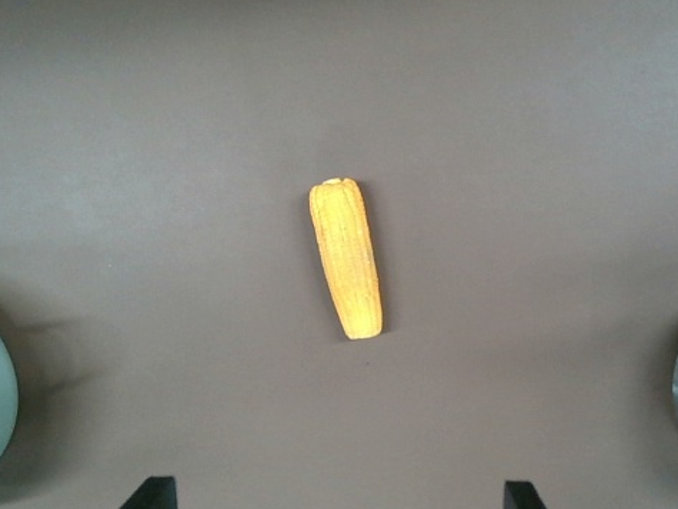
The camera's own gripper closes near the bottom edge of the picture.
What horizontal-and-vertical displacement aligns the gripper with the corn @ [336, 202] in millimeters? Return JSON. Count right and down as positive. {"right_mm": -28, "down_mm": -101}
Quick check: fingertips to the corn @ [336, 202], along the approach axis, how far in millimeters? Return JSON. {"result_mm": 363}
